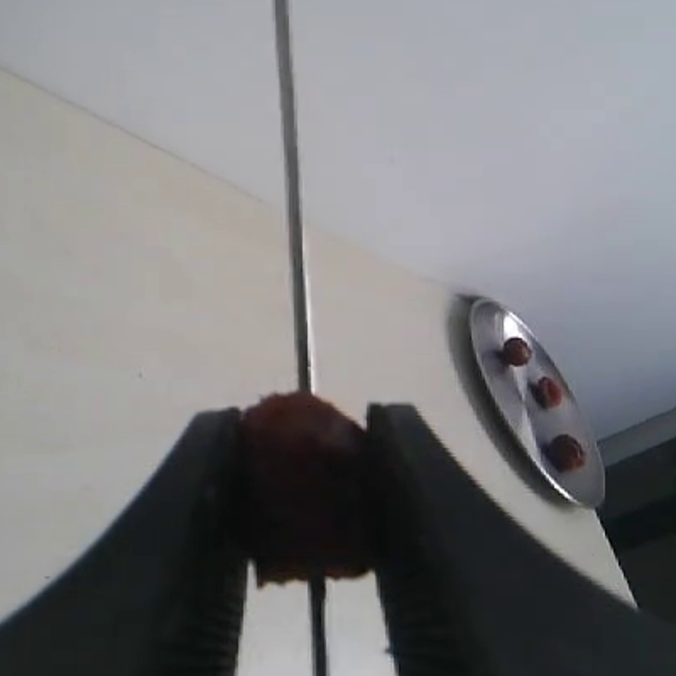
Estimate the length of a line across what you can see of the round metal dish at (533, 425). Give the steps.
Physical size ≈ 20.3 cm
Edges: (481, 299), (587, 505)
Size in the image = √((587 - 481)² + (505 - 299)²) = 232 px
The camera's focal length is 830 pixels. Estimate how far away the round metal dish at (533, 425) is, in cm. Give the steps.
Distance from the camera = focal length × physical size / size in the image = 830 × 20.3 / 232 = 72.6 cm
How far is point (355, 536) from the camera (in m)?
0.112
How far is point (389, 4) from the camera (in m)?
0.466
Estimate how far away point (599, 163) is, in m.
0.654
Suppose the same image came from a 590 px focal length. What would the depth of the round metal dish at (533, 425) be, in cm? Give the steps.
Distance from the camera = focal length × physical size / size in the image = 590 × 20.3 / 232 = 51.6 cm
